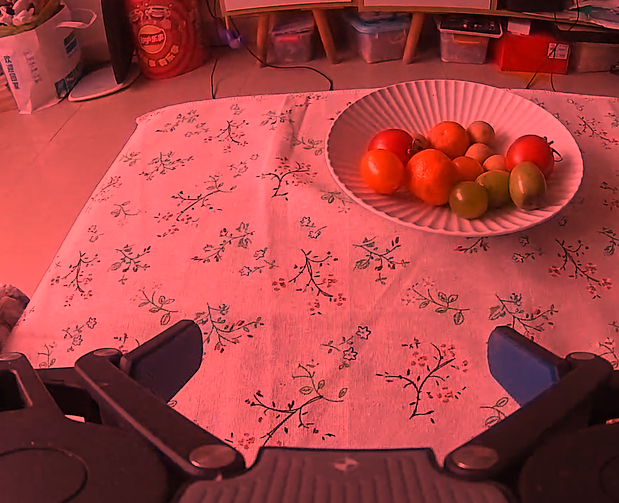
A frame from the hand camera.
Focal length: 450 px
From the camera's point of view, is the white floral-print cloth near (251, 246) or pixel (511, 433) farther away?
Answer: Looks like the white floral-print cloth near (251, 246).
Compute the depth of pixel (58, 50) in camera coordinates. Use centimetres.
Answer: I'd say 125.9 centimeters.
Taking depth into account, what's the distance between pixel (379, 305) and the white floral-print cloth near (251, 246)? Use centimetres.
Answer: 11.2 centimeters or so.
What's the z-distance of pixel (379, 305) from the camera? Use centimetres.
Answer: Pixel (379, 305) sits about 29.4 centimeters away.
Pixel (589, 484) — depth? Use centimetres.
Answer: Somewhere near 4.4 centimeters.
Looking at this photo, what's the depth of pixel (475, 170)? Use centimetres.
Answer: 32.3 centimeters.
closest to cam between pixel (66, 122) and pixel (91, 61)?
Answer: Pixel (66, 122) is closest.
